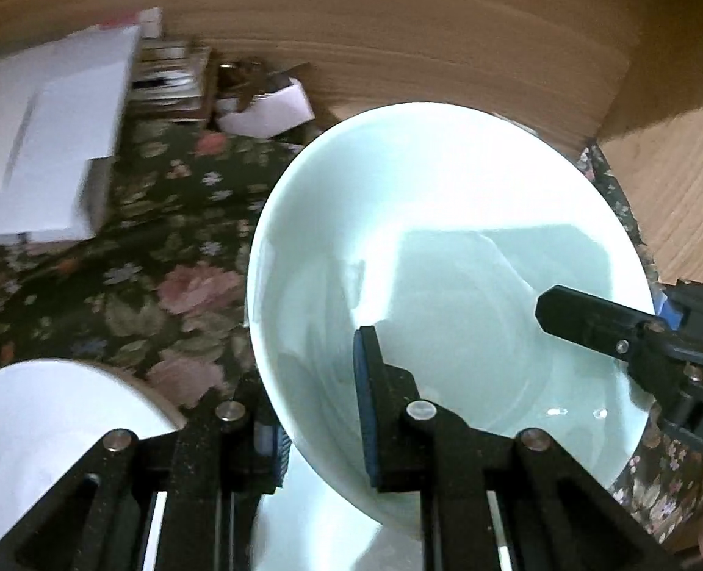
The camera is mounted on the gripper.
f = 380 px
Q1. What's the distance from my viewpoint to the surface at (80,327)?
a. 21 centimeters
b. 10 centimeters
A1. a

Q2. Given 6 centimeters, is the surface at (330,216) nearer the camera than that?
a. Yes
b. No
A2. b

Q3. Tell me which of the surface at (147,462) and the surface at (62,131) is more distant from the lens.
a. the surface at (62,131)
b. the surface at (147,462)
A3. a

Q4. Is the surface at (379,452) less than 3 centimeters out from the lens?
a. Yes
b. No
A4. b

Q5. Along the viewing direction, how far away is the surface at (239,196)?
a. 50 centimeters
b. 15 centimeters
c. 27 centimeters
d. 93 centimeters
A5. c

